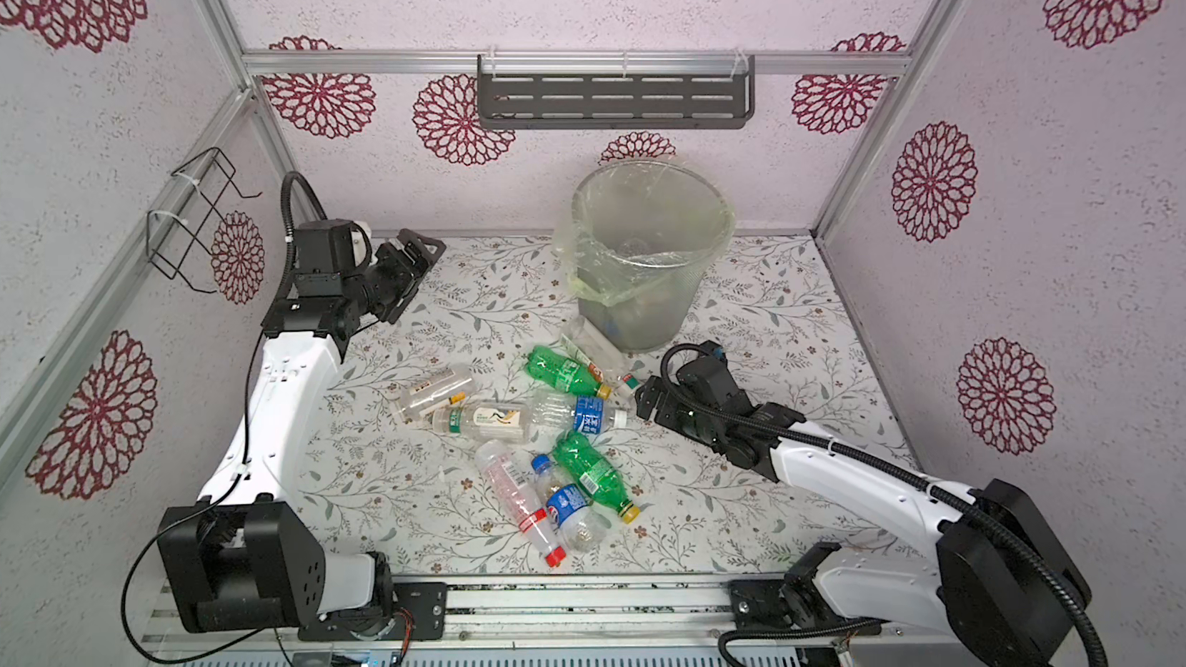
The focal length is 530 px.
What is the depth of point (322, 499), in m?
0.856
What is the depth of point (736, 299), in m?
1.117
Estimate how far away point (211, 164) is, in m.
0.838
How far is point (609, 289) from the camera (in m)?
0.869
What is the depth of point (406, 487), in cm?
87.0
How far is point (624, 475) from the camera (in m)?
0.883
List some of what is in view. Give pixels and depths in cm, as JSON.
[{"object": "clear bottle red cap", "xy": [509, 475], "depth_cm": 82.7}, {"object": "green plastic bin liner", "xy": [630, 231], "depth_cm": 99.1}, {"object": "silver mesh waste bin", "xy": [646, 240], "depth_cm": 101.4}]
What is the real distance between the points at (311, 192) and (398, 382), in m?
0.430
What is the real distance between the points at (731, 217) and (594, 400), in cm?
38.0
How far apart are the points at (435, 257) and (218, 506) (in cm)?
38.7
